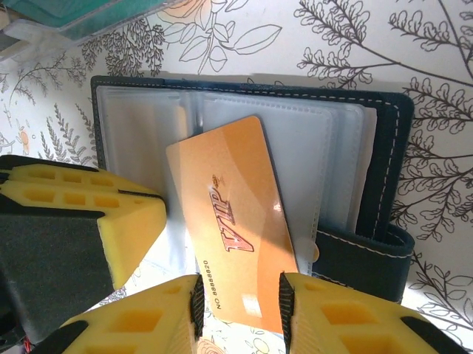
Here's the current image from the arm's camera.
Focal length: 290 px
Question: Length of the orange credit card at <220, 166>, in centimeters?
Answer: about 8.7 centimeters

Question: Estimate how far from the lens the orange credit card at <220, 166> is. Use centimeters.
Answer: about 11.3 centimeters

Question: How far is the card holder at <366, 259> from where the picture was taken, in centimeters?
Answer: about 8.7 centimeters

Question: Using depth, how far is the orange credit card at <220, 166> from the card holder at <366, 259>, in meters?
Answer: about 0.060 meters

